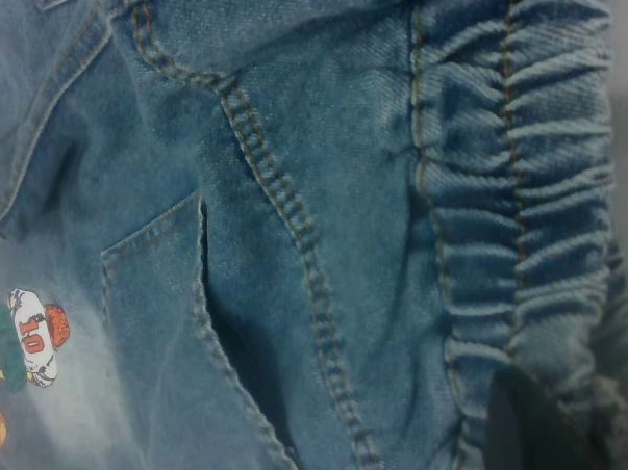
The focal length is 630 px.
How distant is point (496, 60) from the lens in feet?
0.406

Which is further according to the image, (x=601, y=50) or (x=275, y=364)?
(x=275, y=364)

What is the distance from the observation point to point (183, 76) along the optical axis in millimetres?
178

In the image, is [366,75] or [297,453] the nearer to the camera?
[366,75]

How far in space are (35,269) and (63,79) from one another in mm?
130

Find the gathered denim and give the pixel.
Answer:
(518, 197)

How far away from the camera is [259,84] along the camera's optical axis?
17.4 cm

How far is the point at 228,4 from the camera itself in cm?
15.1

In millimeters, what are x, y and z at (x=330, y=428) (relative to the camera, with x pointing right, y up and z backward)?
(5, -58, -190)

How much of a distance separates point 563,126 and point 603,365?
0.046 meters

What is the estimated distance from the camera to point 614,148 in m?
0.119

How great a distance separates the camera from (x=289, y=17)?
0.148 metres

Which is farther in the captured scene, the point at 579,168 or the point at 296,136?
the point at 296,136

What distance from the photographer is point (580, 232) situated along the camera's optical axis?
0.123 m

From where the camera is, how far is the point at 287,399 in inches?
7.92

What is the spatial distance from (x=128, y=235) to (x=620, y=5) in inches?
7.85

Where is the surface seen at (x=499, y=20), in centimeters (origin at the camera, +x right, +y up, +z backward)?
(3.5, 4.1, -12.2)

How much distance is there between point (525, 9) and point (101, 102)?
0.166m
